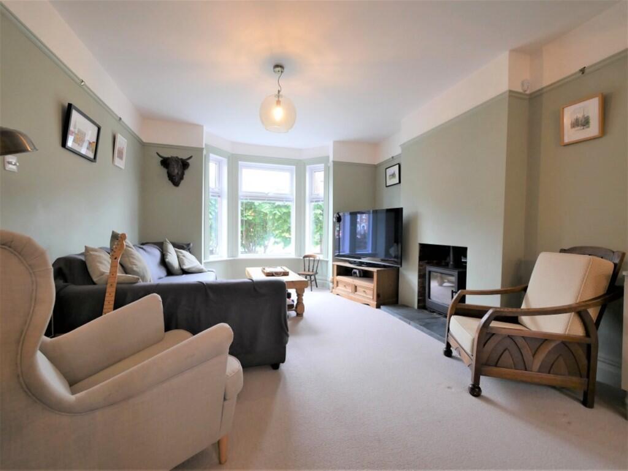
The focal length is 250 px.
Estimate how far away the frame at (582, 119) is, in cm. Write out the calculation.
Edges: (602, 93), (560, 144)
Real size ≈ 47.2 cm
Apparent size = √((602 - 560)² + (144 - 93)²) = 66 px
Depth = focal length × real size / apparent size = 250 × 47.2 / 66 = 178.8 cm
